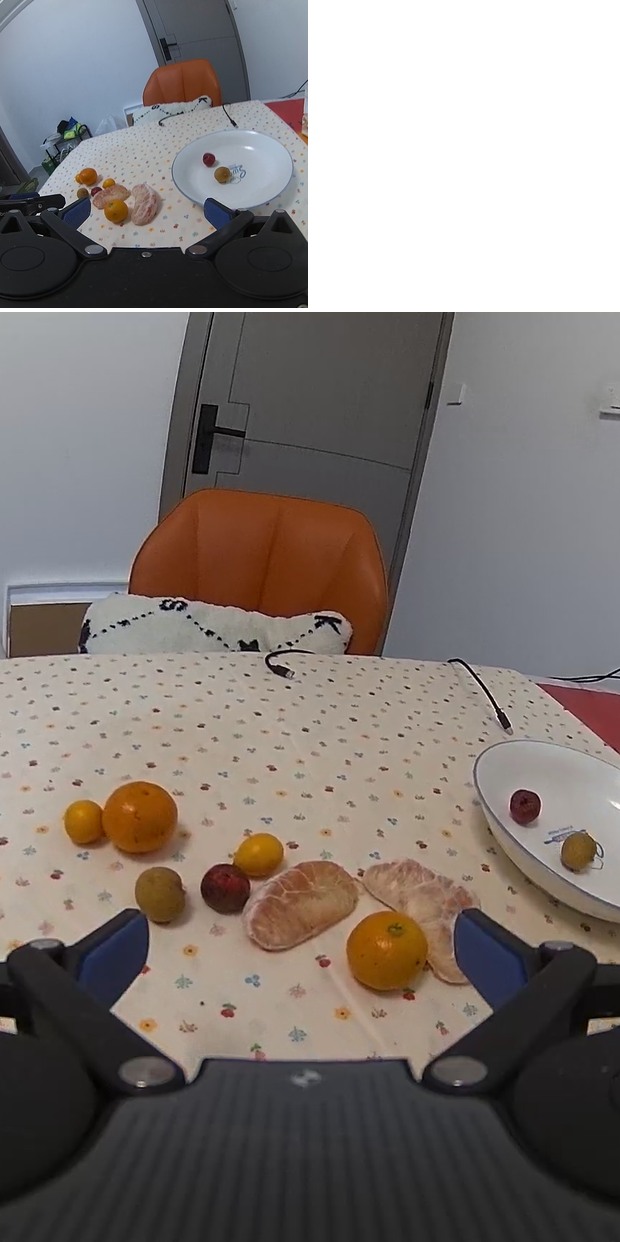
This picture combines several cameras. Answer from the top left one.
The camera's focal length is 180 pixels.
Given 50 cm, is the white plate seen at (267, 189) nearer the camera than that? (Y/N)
Y
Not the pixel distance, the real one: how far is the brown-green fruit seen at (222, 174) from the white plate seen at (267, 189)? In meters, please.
0.080 m
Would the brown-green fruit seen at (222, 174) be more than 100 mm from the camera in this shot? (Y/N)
Y
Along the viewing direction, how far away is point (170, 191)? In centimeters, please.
31.0 cm
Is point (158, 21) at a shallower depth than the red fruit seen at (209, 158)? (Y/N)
N
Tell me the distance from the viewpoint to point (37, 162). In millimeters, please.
2419 mm
